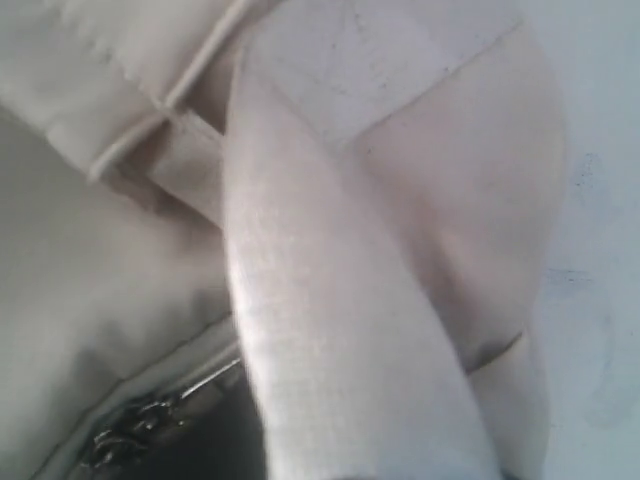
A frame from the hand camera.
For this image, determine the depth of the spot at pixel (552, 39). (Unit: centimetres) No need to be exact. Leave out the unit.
23
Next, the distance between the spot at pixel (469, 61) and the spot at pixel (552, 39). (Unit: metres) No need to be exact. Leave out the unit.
0.04
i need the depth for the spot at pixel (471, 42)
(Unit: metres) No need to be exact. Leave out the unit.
0.23
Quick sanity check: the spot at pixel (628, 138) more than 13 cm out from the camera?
yes
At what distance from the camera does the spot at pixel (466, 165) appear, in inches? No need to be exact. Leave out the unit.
9
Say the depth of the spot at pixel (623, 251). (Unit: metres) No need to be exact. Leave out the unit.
0.24
